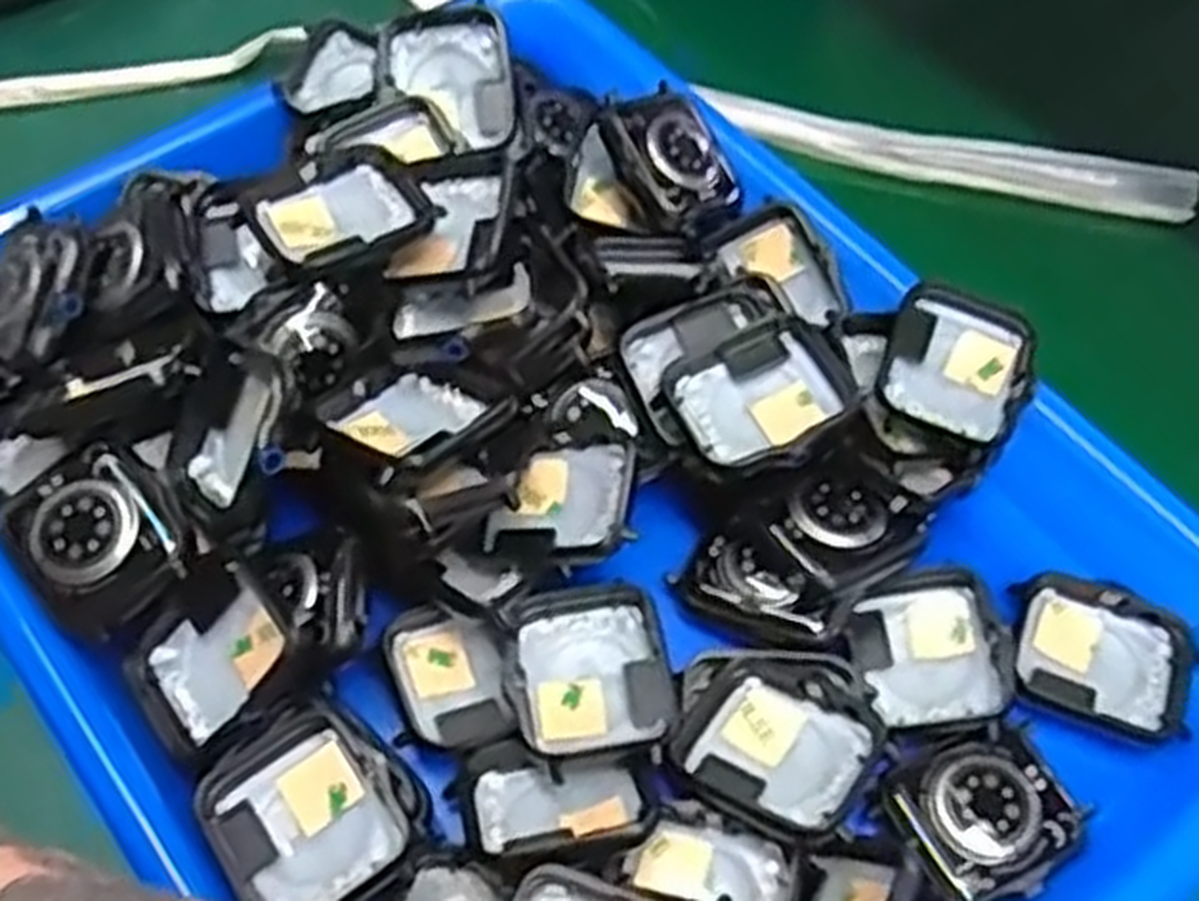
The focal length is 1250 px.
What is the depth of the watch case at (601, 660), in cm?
30.2
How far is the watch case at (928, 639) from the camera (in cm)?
31.2
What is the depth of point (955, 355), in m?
0.32
